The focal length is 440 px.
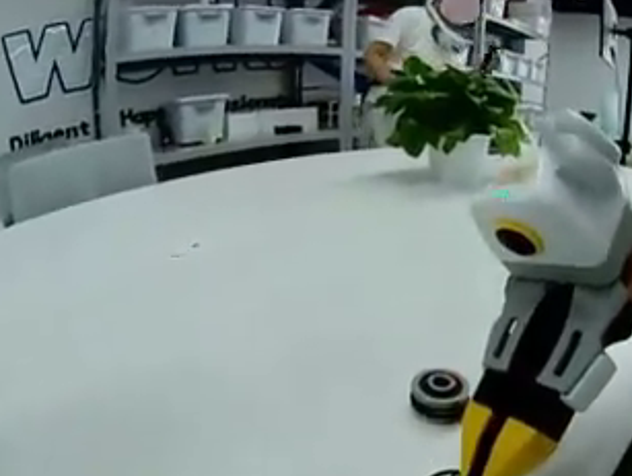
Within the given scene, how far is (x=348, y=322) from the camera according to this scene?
413 millimetres

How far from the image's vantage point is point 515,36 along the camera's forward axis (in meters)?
4.02

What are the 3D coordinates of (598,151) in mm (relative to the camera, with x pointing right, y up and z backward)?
(127, 46, -170)

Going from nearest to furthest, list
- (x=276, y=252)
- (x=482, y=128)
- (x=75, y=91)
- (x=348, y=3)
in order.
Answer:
(x=276, y=252)
(x=482, y=128)
(x=75, y=91)
(x=348, y=3)

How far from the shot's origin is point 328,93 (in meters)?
3.13

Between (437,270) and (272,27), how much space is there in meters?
2.21

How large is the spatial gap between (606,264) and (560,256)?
0.02m

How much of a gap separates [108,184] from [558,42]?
5.89 m

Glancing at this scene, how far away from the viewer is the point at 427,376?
0.29 m

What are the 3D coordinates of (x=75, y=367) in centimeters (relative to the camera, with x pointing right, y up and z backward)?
(-24.0, -11.0, -36.4)

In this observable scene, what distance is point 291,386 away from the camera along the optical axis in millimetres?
325

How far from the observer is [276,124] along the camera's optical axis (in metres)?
2.75

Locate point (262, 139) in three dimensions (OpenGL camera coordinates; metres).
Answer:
(-0.331, 0.586, -2.544)

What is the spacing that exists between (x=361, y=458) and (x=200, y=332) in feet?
0.72

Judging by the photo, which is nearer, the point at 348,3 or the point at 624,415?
the point at 624,415

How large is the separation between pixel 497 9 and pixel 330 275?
13.336 feet

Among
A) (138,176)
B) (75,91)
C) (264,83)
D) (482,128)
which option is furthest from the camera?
(264,83)

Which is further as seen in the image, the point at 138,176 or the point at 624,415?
the point at 138,176

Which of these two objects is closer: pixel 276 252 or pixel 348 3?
pixel 276 252

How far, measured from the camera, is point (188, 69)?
2.62m

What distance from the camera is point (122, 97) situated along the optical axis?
2429 millimetres

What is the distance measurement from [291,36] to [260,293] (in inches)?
89.39

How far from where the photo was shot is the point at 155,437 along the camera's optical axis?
0.906ft
